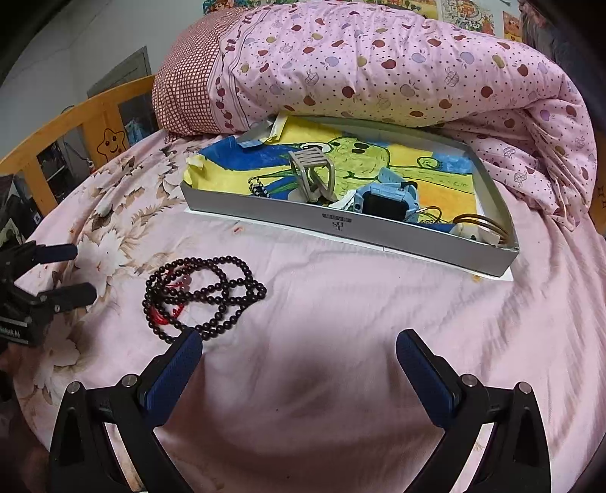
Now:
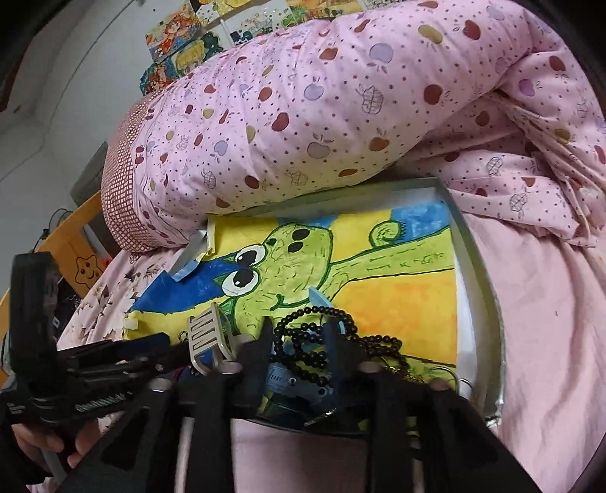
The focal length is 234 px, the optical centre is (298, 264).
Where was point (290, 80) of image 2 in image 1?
[401, 44]
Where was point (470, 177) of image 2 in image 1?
[491, 153]
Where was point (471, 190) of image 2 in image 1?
[490, 161]
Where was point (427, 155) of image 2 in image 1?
[466, 129]
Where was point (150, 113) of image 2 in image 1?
[247, 19]
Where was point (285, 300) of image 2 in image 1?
[355, 175]
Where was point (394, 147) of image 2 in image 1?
[452, 111]
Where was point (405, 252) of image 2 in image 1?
[442, 176]
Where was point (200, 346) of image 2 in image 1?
[313, 163]
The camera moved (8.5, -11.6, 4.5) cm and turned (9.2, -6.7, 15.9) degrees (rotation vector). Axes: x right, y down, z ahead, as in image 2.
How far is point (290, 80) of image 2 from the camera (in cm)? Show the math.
Same point in image 1: (401, 44)
Lens distortion: too large to triangulate
Estimated depth ≈ 16.3 cm
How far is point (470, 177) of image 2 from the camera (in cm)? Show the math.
Same point in image 1: (491, 153)
Lens distortion: too large to triangulate
Estimated depth ≈ 18.0 cm
